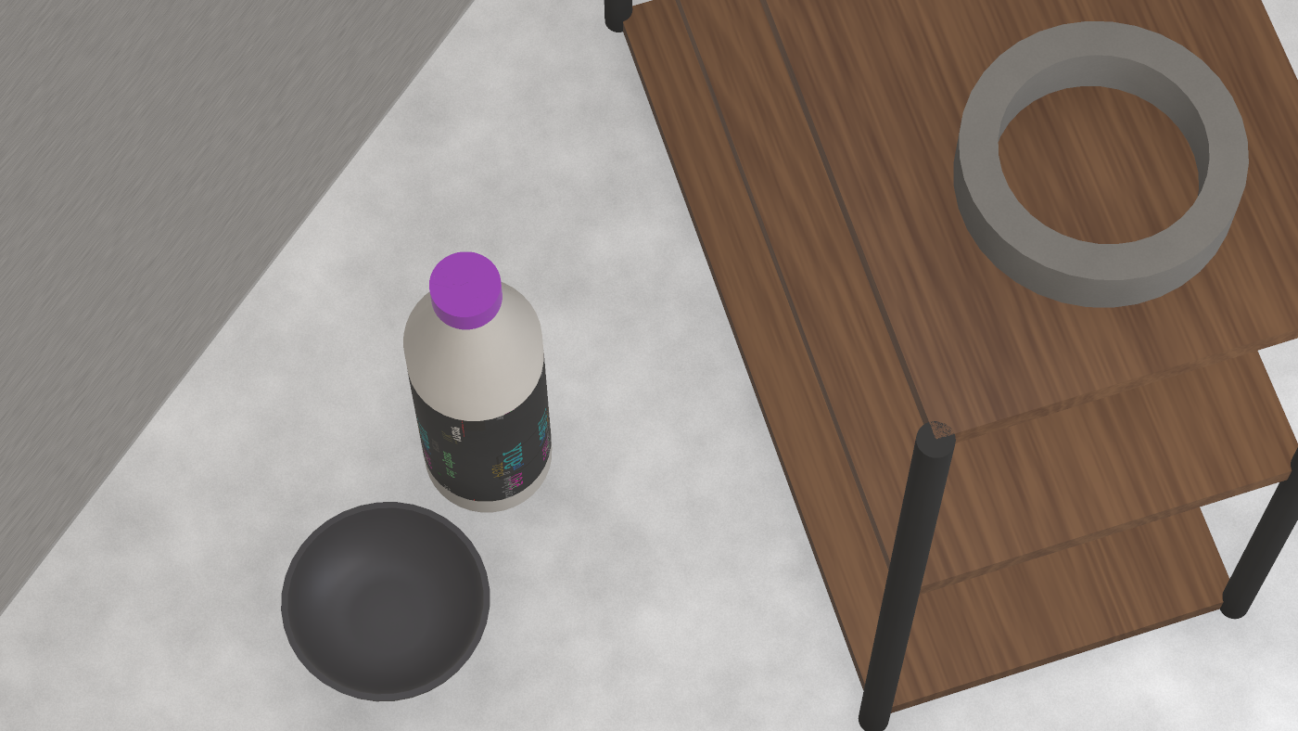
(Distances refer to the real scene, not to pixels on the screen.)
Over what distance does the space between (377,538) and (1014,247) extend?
1.455ft

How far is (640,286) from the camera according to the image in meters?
1.52

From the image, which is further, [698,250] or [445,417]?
[698,250]

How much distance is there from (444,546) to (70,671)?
0.18 meters

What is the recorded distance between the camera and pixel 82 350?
7.351 feet

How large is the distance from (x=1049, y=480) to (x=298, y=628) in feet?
1.19

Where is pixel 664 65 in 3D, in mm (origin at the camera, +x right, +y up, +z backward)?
(8, 148, -1555)

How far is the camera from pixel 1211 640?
145.0 cm

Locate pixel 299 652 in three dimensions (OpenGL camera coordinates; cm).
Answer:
(-15.7, -12.9, -141.8)

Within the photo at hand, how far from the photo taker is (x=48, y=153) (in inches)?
90.59

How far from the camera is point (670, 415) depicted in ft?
4.90

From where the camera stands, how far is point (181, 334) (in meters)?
2.25

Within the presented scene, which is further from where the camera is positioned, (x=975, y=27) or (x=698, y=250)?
(x=698, y=250)

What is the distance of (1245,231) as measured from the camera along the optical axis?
1.15 meters

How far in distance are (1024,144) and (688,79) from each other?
415mm

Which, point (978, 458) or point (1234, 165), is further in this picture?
point (978, 458)

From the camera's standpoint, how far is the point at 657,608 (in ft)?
4.78

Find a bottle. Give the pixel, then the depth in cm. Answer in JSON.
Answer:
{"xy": [478, 386], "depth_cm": 134.4}
